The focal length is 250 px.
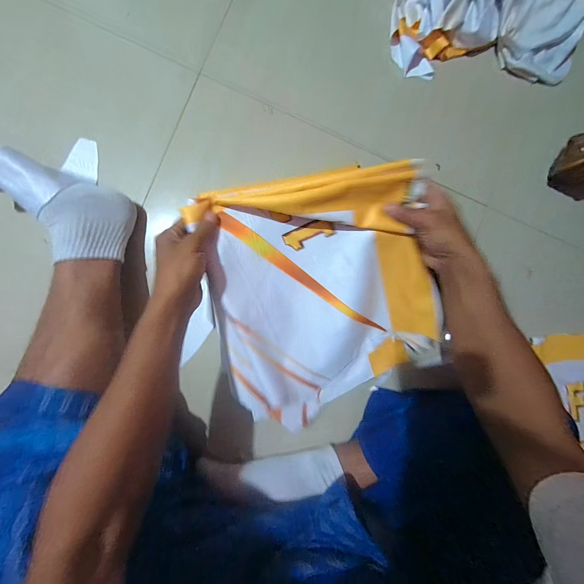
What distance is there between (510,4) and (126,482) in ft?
2.914

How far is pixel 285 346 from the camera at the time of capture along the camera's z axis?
1.293ft

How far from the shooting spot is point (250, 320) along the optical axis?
1.182 ft

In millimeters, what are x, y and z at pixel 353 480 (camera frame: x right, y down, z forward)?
(96, 296, 388)

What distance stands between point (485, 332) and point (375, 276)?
0.512 feet

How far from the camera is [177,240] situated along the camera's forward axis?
29.0cm

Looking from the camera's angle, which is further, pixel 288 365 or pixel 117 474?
pixel 288 365

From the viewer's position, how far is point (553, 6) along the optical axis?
446 mm

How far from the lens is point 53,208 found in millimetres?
343

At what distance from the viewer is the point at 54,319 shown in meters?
0.312

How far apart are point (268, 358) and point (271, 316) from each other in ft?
0.223

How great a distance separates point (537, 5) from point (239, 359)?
807 millimetres

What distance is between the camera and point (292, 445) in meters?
0.471

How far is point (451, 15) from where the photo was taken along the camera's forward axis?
0.440 meters

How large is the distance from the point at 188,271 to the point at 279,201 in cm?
14.5

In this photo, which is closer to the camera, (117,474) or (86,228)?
(117,474)

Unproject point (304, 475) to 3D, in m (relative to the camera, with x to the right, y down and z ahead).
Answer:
(0.021, 0.295, 0.397)

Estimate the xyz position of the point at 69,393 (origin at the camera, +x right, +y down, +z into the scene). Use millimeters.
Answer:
(-255, 117, 283)

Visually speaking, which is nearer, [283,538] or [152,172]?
[283,538]

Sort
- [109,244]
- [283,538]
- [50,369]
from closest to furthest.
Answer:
[50,369]
[283,538]
[109,244]

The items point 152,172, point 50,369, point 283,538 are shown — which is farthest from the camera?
point 152,172

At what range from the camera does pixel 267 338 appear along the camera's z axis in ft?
1.242
